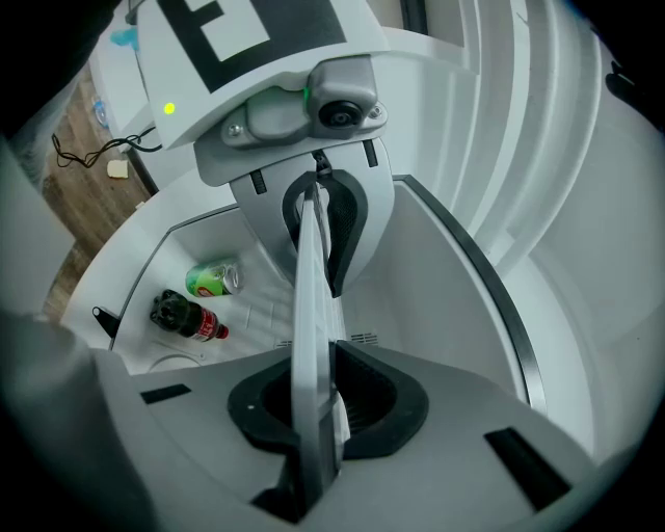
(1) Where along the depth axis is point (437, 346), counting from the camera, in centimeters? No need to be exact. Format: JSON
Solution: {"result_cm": 15}
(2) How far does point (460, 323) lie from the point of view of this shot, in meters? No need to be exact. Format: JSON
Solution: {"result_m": 0.11}
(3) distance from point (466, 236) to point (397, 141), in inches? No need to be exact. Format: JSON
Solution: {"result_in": 32}
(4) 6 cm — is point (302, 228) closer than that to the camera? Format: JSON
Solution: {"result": false}
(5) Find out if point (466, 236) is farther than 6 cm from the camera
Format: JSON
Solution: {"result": true}
